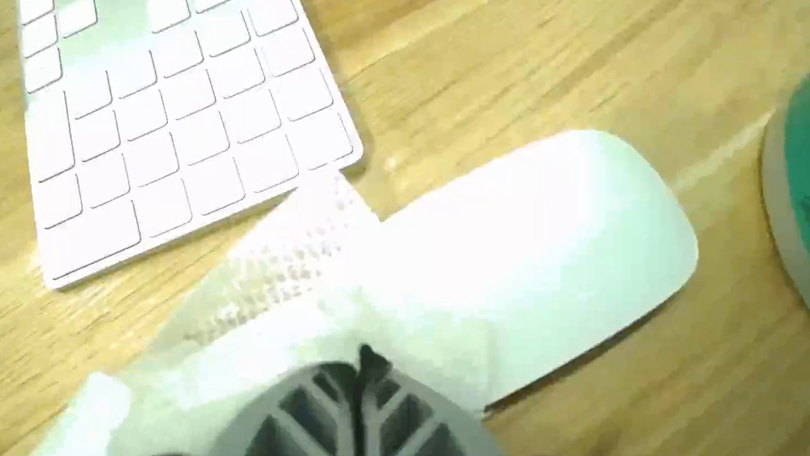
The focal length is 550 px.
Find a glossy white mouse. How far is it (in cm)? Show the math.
Pixel: (564, 238)
Opposite edges: (478, 168), (583, 352)
Span in the image = sqrt((583 - 478)^2 + (352 - 168)^2) = 212 px
Physical span: about 5.8 cm
Depth = focal length * physical span / span in the image = 550 * 5.8 / 212 = 15.0 cm
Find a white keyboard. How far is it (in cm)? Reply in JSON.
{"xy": [184, 99], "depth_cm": 18.9}
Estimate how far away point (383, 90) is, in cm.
18.9
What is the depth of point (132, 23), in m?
0.206
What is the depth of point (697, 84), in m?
0.176
